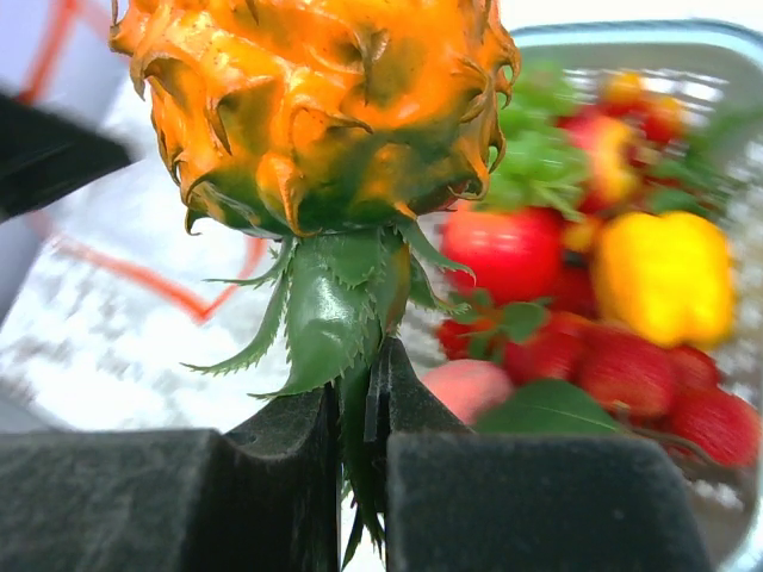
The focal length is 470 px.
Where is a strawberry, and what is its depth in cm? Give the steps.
Pixel: (626, 372)
Edges: (620, 409), (638, 337)
Apparent span = √((638 - 620)² + (409 - 337)²) = 74 px
True span ≈ 3.2 cm
Distance = focal length · true span / apparent span = 470 · 3.2 / 74 = 20.3 cm
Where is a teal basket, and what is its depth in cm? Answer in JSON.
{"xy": [703, 62], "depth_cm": 25.4}
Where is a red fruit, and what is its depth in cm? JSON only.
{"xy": [711, 417], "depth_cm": 19.5}
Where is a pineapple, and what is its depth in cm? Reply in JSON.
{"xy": [318, 124], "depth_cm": 8.3}
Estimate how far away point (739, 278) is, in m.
0.250
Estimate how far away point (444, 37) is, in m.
0.085
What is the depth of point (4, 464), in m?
0.033
